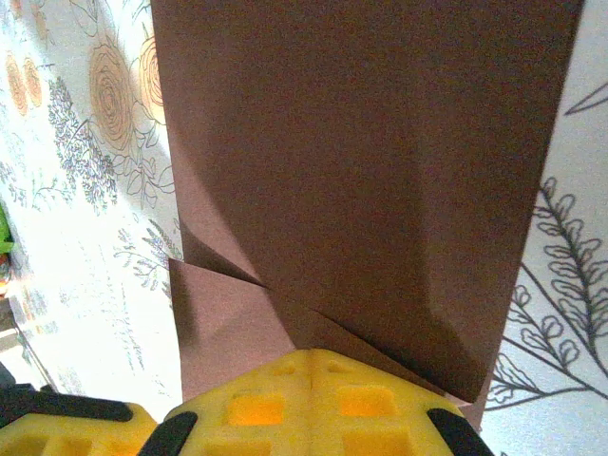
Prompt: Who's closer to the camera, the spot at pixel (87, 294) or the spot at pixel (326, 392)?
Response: It's the spot at pixel (326, 392).

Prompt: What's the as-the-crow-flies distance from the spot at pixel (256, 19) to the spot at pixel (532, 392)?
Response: Best guess: 3.5 in.

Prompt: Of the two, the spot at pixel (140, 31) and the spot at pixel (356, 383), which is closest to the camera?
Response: The spot at pixel (356, 383) is nearer the lens.

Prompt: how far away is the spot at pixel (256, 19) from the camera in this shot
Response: I'd estimate 3.2 in.

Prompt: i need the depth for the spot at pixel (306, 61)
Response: Somewhere near 2.9 in.

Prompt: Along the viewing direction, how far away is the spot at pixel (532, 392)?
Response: Roughly 2.3 in from the viewpoint.

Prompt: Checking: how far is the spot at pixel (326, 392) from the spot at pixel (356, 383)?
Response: Best guess: 0.3 in.

